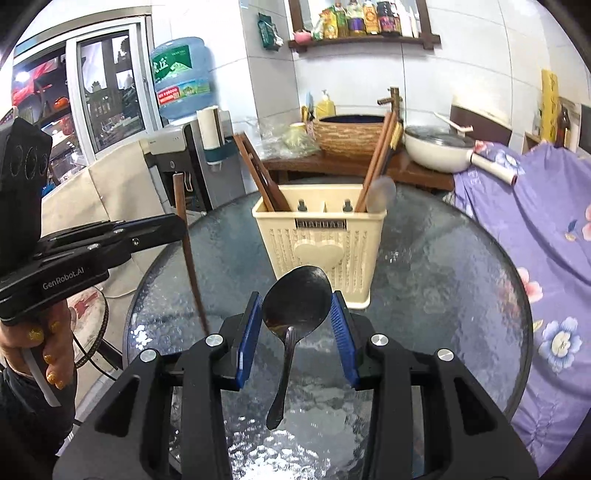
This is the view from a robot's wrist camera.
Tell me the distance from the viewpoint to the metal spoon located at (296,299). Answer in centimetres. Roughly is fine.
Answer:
About 12cm
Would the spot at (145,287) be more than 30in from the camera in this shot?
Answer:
Nope
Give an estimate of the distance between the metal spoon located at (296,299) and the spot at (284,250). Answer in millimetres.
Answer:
About 147mm
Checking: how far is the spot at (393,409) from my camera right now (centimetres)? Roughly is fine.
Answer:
About 4cm
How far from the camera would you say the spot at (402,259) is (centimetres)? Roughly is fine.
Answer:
About 38cm
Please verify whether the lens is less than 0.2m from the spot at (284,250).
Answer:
Nope
